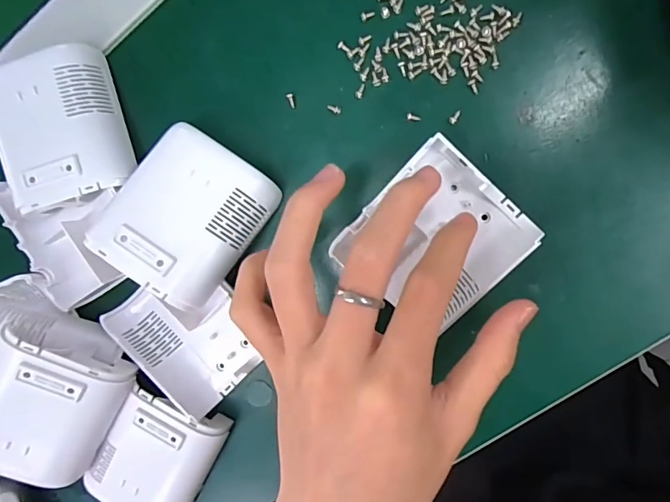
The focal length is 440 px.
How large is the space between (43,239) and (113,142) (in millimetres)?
74

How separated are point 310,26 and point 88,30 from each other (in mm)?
123

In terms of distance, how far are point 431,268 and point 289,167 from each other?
4.20 inches

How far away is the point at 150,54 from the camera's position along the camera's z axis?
0.25 m

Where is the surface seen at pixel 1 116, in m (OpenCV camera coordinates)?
(-0.175, -0.071, 0.252)

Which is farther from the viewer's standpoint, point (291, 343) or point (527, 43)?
point (527, 43)

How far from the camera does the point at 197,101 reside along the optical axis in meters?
0.24

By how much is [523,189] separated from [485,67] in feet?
0.21

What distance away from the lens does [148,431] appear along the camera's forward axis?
0.26 m

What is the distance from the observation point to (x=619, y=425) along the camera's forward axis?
310mm

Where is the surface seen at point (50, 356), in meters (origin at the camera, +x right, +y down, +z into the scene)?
(-0.141, 0.053, 0.237)

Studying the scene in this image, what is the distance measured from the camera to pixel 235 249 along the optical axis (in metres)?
0.23

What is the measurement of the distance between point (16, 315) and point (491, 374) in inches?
9.88

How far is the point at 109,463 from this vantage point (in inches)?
10.62

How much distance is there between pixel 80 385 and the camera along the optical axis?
0.786 ft

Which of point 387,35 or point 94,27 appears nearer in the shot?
point 387,35

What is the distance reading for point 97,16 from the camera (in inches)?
10.03

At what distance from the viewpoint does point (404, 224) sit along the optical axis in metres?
0.17

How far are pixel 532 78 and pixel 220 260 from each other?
7.02 inches

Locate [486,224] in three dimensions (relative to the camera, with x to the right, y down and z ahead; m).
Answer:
(0.075, -0.013, 0.210)

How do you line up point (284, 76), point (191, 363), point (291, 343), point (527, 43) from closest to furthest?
1. point (291, 343)
2. point (527, 43)
3. point (284, 76)
4. point (191, 363)

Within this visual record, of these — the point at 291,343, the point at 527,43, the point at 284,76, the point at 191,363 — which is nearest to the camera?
the point at 291,343

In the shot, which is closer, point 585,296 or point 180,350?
point 585,296
